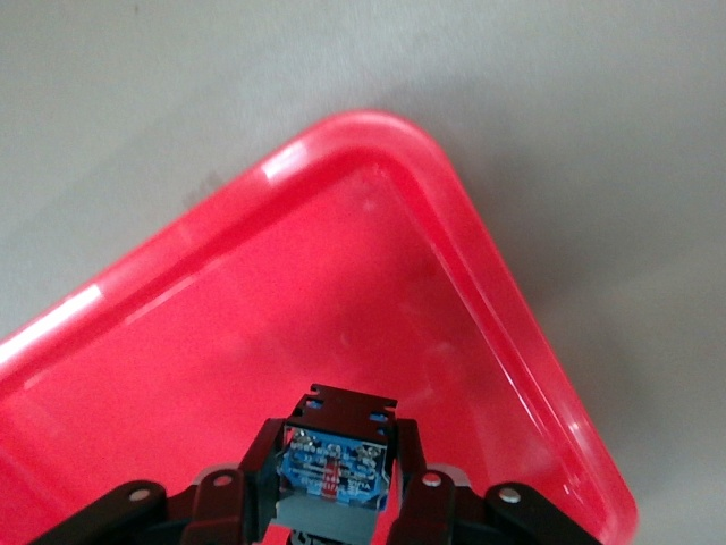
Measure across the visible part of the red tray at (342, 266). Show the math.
Actual span ≈ 24.2 cm
Opposite edges: (22, 328), (537, 327)
Span in the image = √((537 − 22)² + (328 − 327)²) = 515 px
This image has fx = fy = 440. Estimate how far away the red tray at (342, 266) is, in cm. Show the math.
Depth = focal length × actual span ÷ span in the image = 440 × 24.2 ÷ 515 = 20.7 cm
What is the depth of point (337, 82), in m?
0.183
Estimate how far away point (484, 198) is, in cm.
19.7
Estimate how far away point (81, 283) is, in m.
0.224
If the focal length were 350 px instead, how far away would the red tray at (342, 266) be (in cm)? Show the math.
Depth = focal length × actual span ÷ span in the image = 350 × 24.2 ÷ 515 = 16.4 cm
